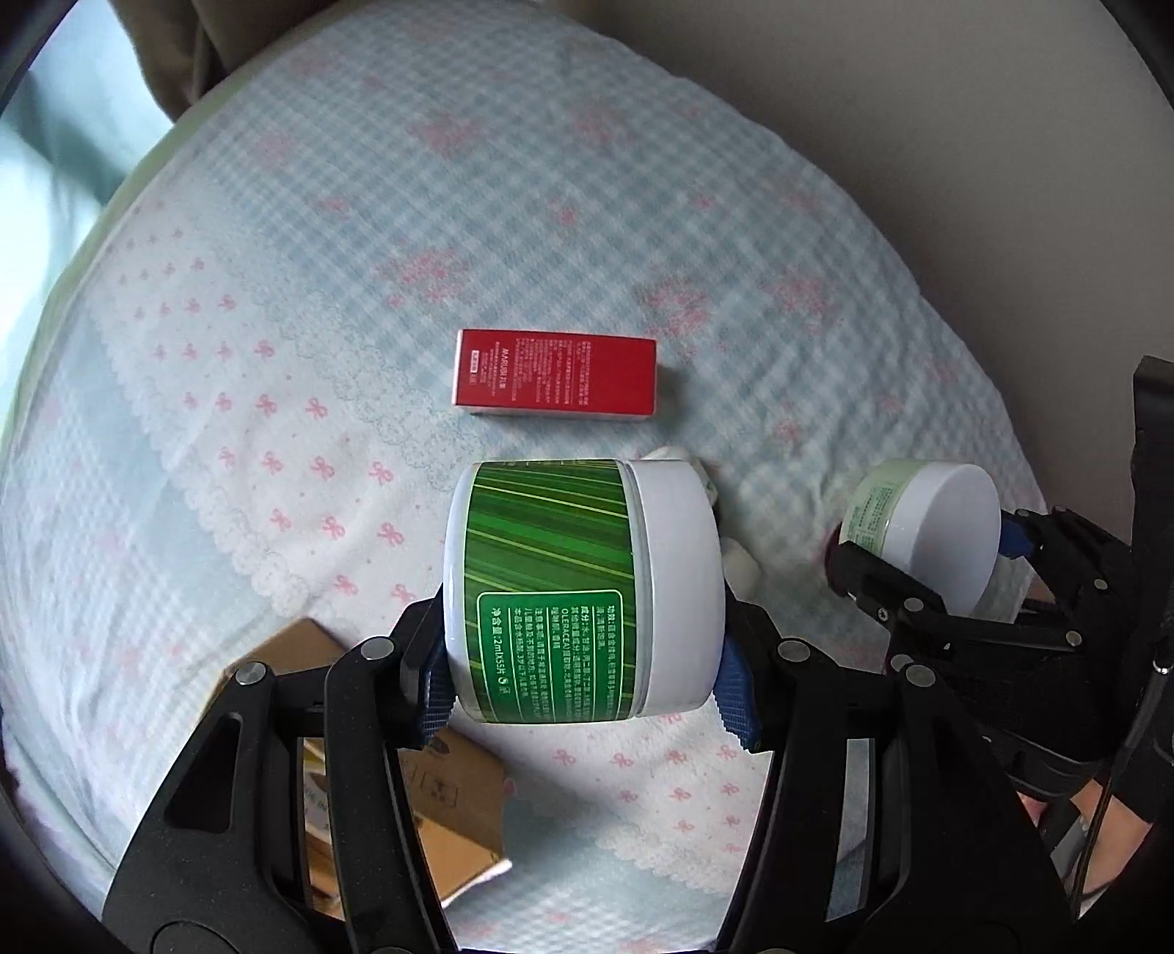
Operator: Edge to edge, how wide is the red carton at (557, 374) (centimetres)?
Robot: 4.2cm
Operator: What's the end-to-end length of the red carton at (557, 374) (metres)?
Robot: 0.104m
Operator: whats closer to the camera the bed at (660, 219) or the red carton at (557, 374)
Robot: The red carton
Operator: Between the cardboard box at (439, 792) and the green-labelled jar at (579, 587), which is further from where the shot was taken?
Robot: The cardboard box
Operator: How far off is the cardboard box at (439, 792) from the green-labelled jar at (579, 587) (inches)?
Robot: 7.8in
